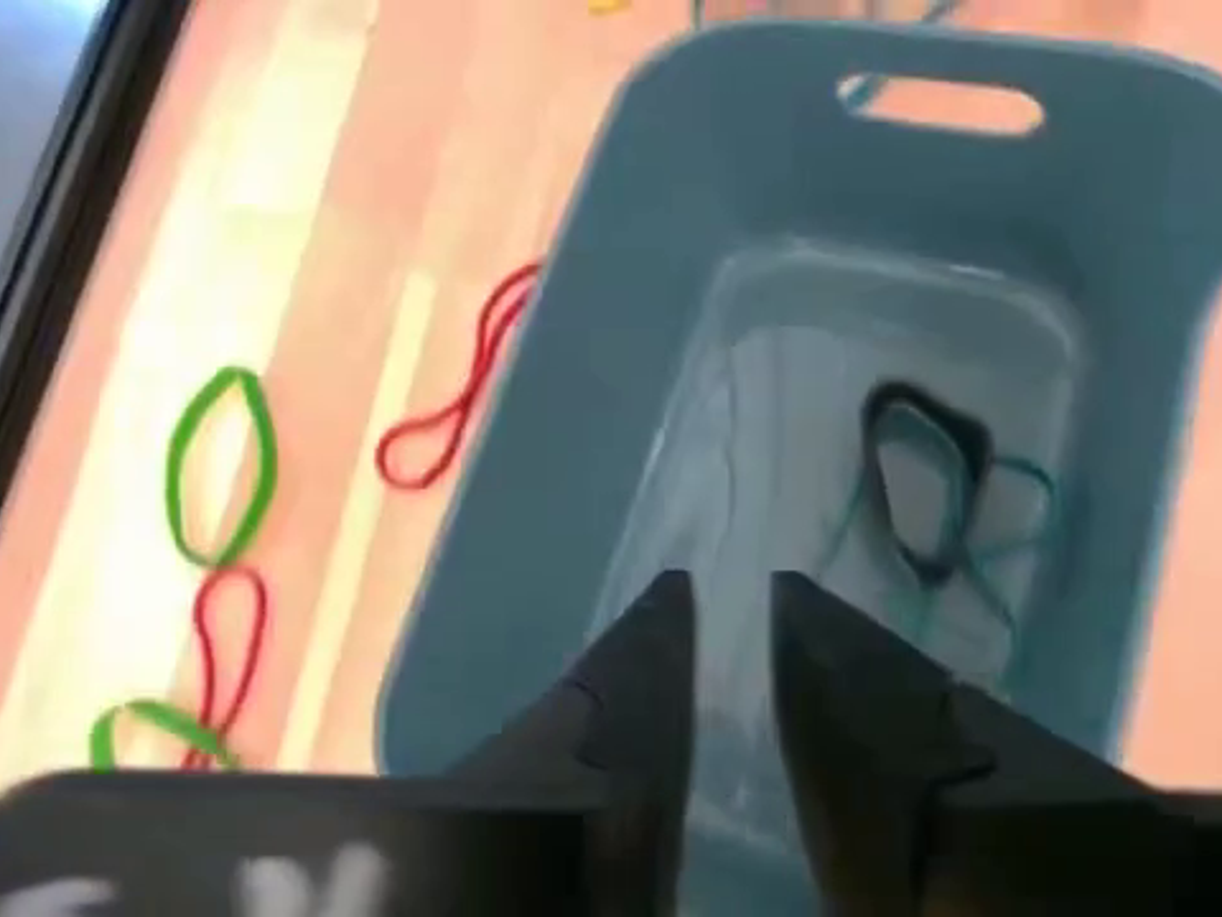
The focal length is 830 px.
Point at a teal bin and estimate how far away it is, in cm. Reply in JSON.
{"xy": [813, 250], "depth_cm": 25.2}
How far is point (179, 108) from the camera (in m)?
0.348
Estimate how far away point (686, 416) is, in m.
0.251
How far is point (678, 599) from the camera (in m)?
0.096
